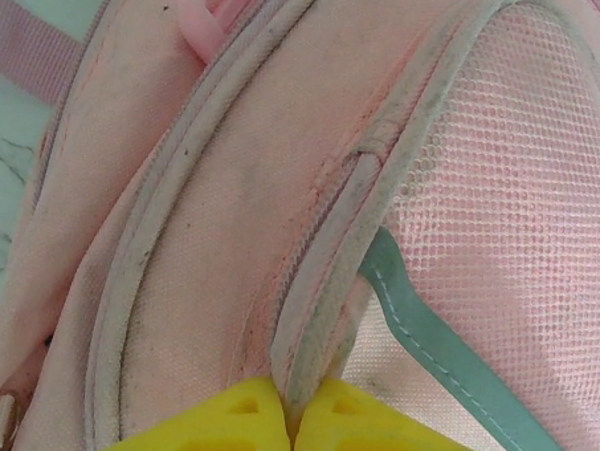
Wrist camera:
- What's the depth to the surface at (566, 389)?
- 12.3 centimetres
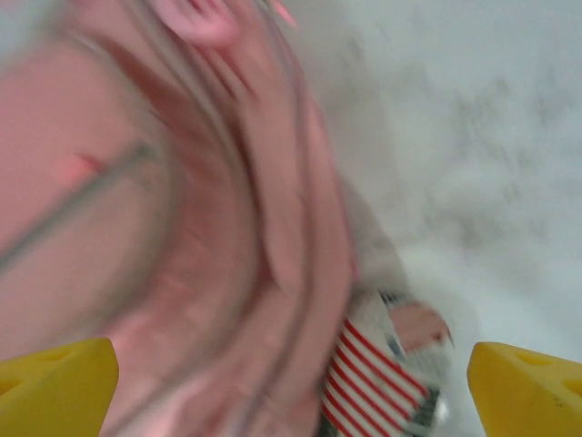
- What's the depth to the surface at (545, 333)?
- 20.2 centimetres
